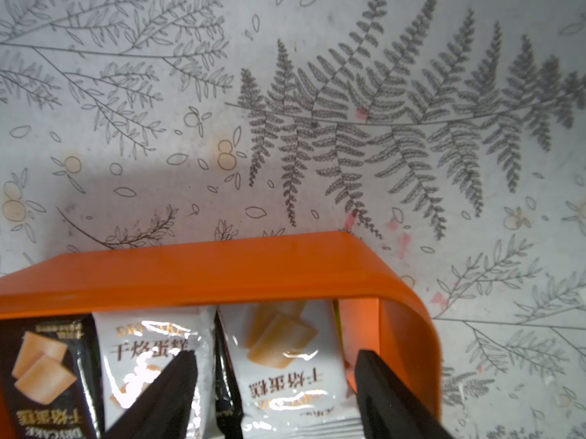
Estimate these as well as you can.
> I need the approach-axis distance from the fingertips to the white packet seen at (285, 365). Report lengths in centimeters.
0.6 centimeters
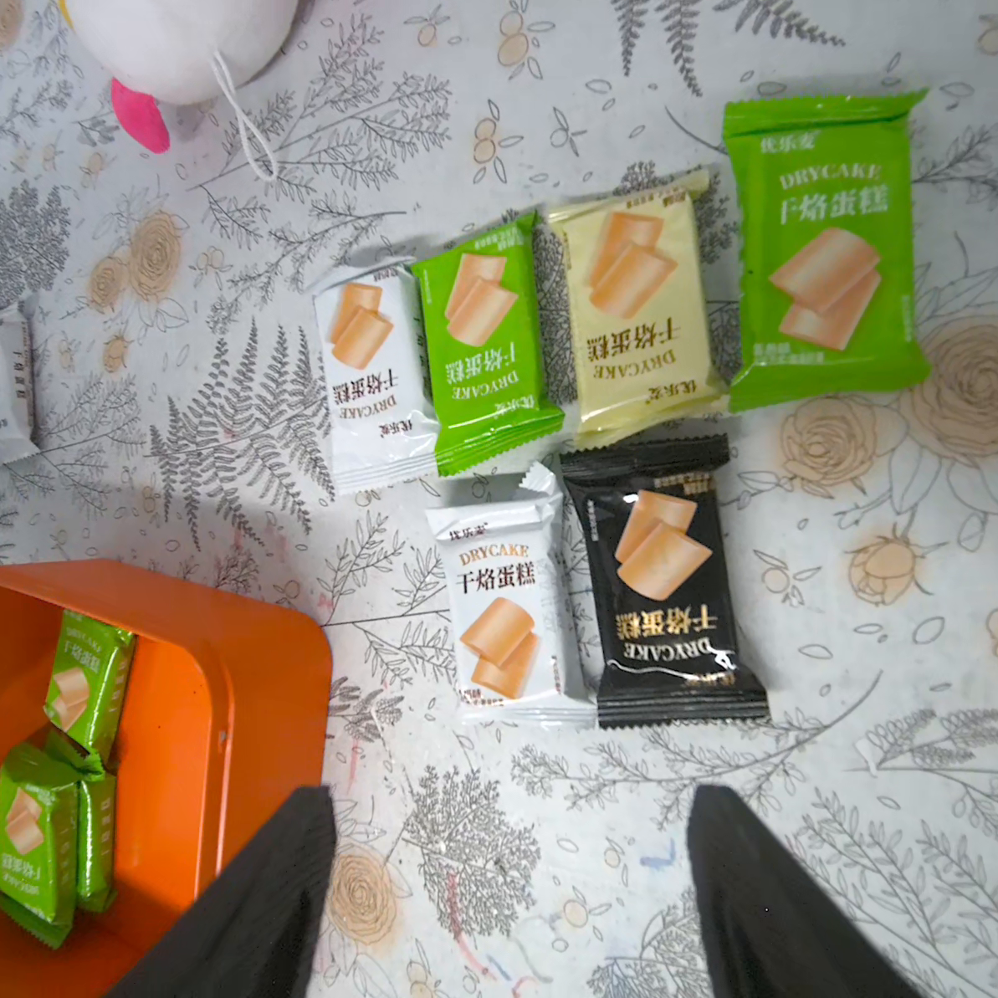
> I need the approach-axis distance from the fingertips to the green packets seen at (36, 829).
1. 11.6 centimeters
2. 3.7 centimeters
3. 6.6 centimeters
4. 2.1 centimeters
1
